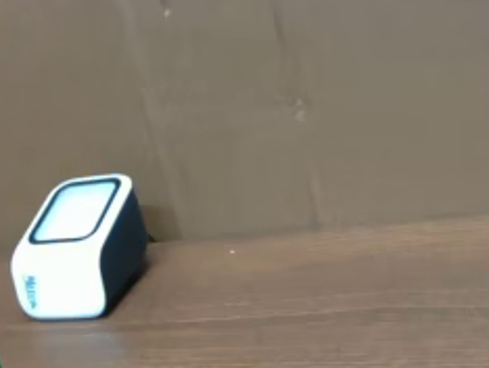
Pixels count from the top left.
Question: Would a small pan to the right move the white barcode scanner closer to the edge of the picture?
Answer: yes

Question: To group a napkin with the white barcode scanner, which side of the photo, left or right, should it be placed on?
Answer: left

